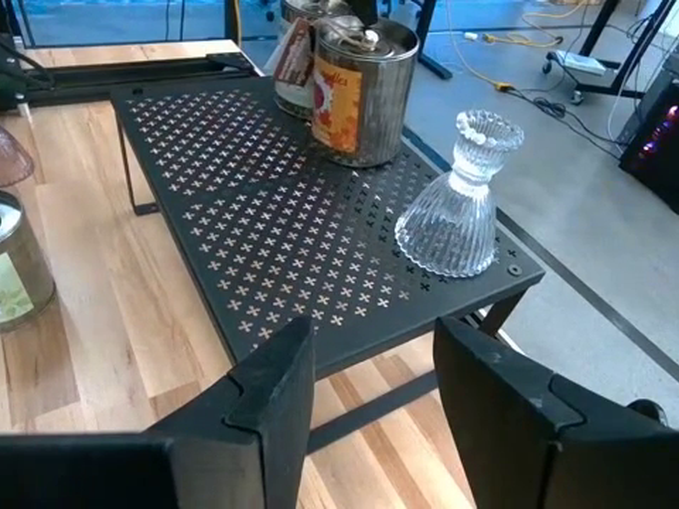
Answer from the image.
Your fingertips get to the orange label at 337,82 if you move the hand 1.2 cm left, 5.6 cm up and 25.1 cm forward.
Aligning the TCP with the black perforated stand at 280,218 requires a shift to the left.
The black perforated stand at 280,218 lies ahead of the gripper tips, along the gripper axis, by 20.1 cm.
